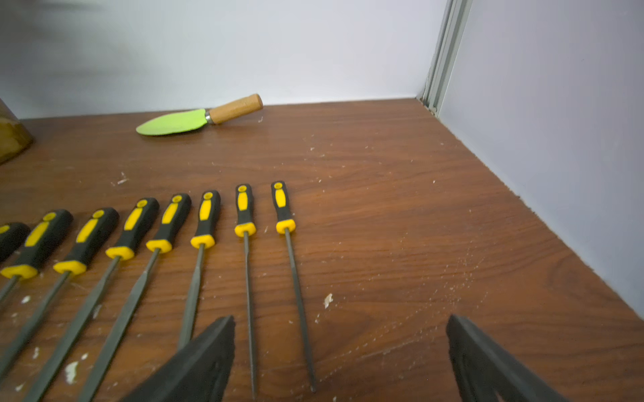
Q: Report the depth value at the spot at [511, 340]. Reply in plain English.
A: Maybe 6 inches.
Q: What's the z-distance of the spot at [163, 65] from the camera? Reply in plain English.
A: It's about 16 inches away.
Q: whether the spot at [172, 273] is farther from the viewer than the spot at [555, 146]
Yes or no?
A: no
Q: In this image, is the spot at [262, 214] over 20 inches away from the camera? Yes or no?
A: no
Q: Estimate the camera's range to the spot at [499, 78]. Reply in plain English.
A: 13 inches or so.
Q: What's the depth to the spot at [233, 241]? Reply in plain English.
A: 8 inches from the camera.
